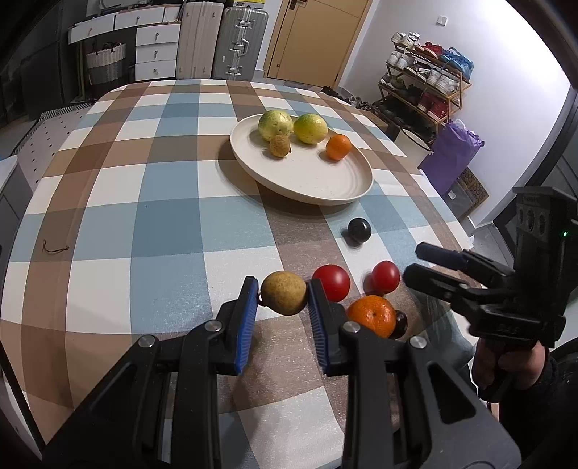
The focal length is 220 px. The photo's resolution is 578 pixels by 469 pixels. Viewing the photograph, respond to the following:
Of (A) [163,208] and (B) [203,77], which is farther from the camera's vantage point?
(B) [203,77]

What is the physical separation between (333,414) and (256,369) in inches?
3.19

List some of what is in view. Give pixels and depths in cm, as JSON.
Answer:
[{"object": "small yellow-brown fruit", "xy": [283, 293], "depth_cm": 11.9}, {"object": "shoe rack", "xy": [427, 83], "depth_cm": 121.1}, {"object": "small brown fruit", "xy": [279, 145], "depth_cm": 30.8}, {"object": "purple bag", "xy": [452, 152], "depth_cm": 120.5}, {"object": "orange", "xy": [338, 147], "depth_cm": 34.5}, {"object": "cream plate", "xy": [325, 181], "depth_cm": 32.6}]

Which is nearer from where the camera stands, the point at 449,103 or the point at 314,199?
the point at 314,199

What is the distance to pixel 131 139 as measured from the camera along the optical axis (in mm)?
271

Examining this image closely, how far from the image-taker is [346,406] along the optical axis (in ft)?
0.49

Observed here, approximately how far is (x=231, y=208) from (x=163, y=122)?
0.25 metres

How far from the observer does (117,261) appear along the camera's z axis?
0.548ft

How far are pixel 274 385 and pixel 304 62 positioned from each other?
3.17 m

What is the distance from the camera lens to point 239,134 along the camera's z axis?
316 millimetres

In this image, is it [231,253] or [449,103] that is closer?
[231,253]

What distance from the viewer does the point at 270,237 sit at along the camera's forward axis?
9.45 inches

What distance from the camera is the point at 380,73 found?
2022 millimetres

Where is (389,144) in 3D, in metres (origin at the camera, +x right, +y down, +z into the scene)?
(0.280, -0.248, 0.540)

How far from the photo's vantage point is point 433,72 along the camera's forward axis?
112.2cm

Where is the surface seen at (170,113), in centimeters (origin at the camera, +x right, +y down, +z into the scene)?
(-23.2, -23.7, 34.5)

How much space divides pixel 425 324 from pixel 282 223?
224mm

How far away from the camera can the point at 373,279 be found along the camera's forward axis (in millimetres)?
230
